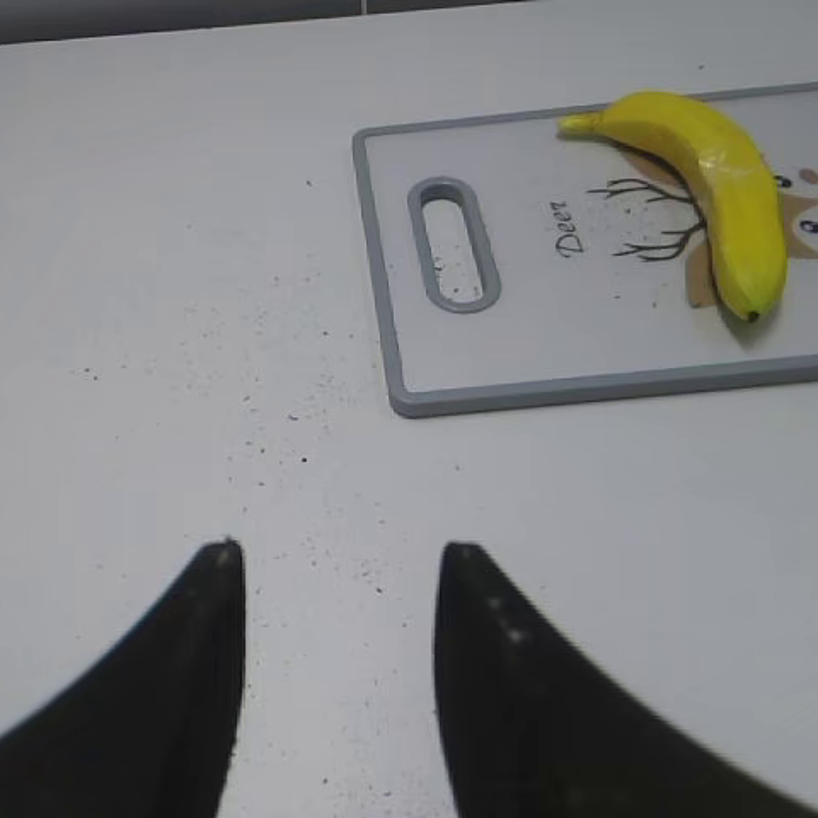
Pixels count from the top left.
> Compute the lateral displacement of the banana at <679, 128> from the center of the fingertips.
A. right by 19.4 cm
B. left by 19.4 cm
A. right by 19.4 cm
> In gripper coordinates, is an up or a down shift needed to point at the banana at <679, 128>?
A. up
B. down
A. up
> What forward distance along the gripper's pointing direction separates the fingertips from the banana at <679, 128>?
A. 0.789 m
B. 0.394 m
B. 0.394 m
